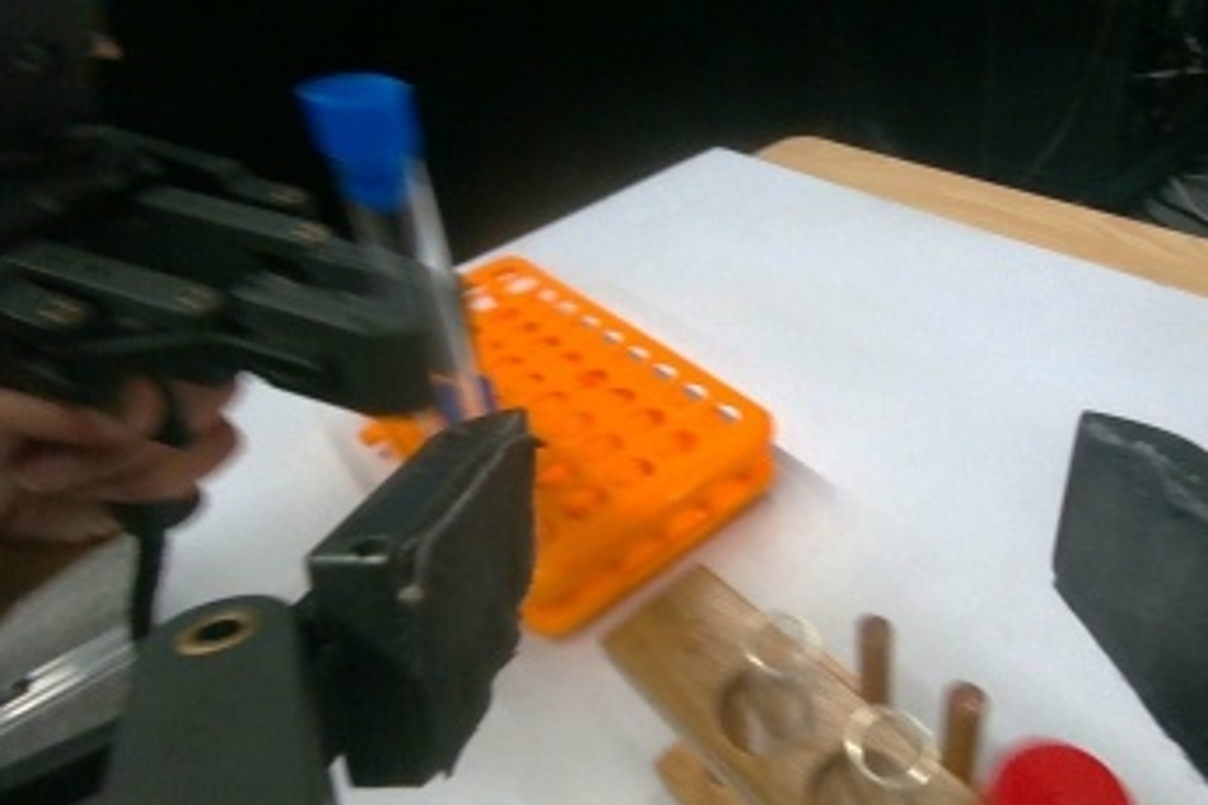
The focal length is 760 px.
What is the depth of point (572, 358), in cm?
37.4
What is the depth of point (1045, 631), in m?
0.270
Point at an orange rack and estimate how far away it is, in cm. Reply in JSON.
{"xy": [656, 442], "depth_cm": 31.1}
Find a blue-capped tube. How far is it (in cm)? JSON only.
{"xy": [358, 103], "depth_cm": 13.5}
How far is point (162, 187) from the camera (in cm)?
18.9
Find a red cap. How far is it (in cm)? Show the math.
Position in the image: (1052, 796)
Opposite edges: (985, 791), (1125, 791)
Apparent span = 1125 - 985 = 140 px
Real span ≈ 2.0 cm
Depth = focal length × real span / apparent span = 760 × 2.0 / 140 = 10.9 cm
